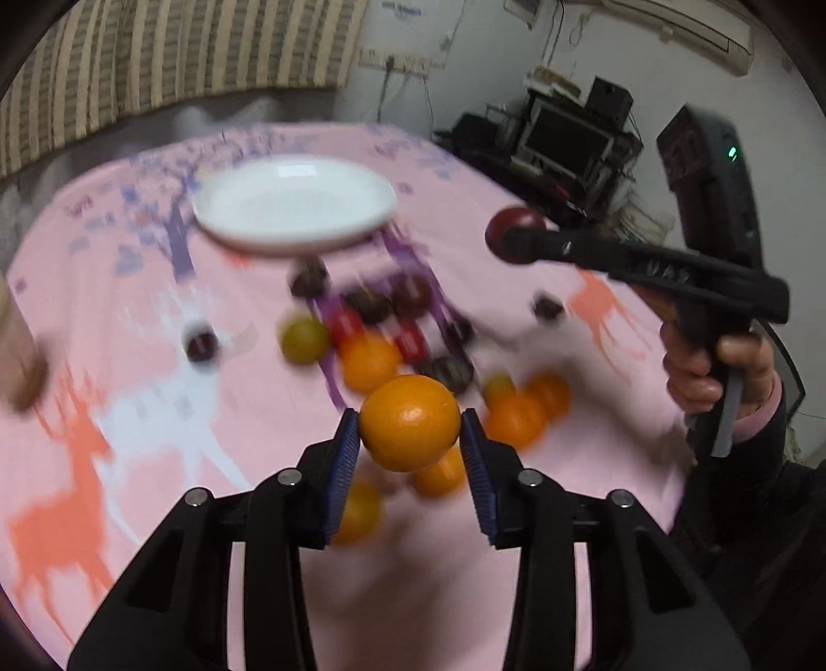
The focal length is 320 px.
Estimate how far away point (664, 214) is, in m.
0.942
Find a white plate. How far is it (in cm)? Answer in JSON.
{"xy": [285, 203], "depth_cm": 36.3}
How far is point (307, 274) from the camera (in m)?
0.252
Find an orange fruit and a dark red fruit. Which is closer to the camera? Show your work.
Orange fruit: at (411, 418), depth ≈ 10.2 cm
Dark red fruit: at (411, 343), depth ≈ 23.1 cm
Compare the depths: 10.2 < 23.1
Answer: orange fruit
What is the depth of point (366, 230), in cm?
32.3
